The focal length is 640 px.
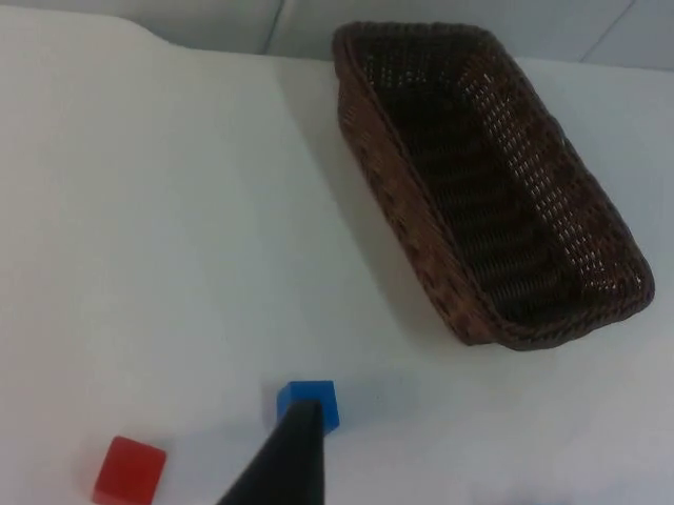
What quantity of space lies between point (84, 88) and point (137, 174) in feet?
0.268

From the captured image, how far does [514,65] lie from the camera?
1.940ft

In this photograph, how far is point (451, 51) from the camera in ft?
1.944

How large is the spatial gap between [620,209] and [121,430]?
52.9 centimetres

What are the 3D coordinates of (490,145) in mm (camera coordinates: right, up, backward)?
(140, 112, -610)

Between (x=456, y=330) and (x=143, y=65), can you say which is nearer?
(x=456, y=330)

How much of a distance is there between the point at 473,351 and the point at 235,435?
19.8cm

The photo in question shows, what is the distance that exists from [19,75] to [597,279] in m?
0.470

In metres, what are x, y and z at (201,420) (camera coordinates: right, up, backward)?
(-0.083, -0.093, -0.385)

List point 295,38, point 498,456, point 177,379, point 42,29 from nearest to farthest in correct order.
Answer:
point 177,379 → point 498,456 → point 42,29 → point 295,38

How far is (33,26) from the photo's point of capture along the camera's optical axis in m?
0.490

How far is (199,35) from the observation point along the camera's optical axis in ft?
1.854

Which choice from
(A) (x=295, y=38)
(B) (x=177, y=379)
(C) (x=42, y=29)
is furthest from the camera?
(A) (x=295, y=38)

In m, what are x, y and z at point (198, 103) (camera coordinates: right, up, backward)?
(-0.113, 0.128, -0.515)

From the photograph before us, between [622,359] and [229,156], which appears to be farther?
[622,359]

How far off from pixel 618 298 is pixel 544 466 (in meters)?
0.145

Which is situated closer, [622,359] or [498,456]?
[498,456]

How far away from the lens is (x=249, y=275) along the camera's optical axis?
45.1 centimetres

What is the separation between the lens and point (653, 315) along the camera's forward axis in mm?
599

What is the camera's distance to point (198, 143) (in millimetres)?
494

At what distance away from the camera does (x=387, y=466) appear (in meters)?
0.416

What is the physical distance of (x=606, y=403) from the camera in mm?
519

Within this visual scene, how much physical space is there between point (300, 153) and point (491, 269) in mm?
186
